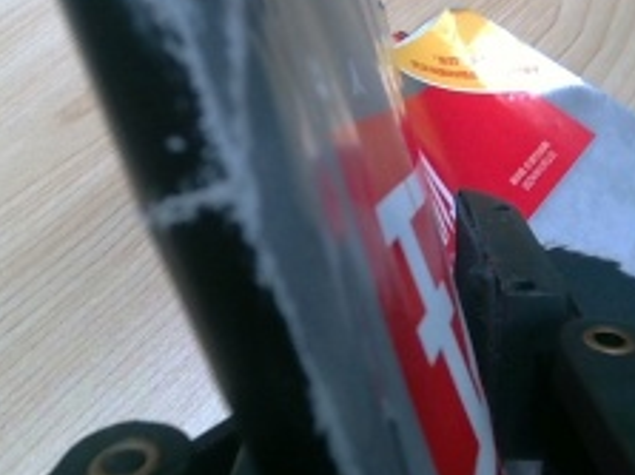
Which one is closer up, the spot at (115, 305) or the spot at (425, 55)? Format: JSON
Answer: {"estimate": "spot at (115, 305)"}
Is the spot at (576, 189) more than 7 cm from where the picture was taken? Format: JSON
Answer: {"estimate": true}
Distance between the spot at (494, 27) and the spot at (44, 263) please
I need it in centimeters. Roughly is fine. Format: JSON
Answer: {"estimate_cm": 15}
Tell me how far into the scene the spot at (44, 263) sits, measured from the camera. I need it in centimeters. Roughly is fine. Format: JSON
Answer: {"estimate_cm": 17}
Would you say the spot at (494, 27) lies more than 9.3 cm from where the camera is? Format: JSON
Answer: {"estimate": true}
What's the depth of the spot at (192, 362) in this frame in centimeters? Roughly is fine. Format: JSON
Answer: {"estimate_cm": 16}
Distance of the spot at (562, 231) from camera < 7.5 cm? Format: JSON
Answer: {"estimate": false}
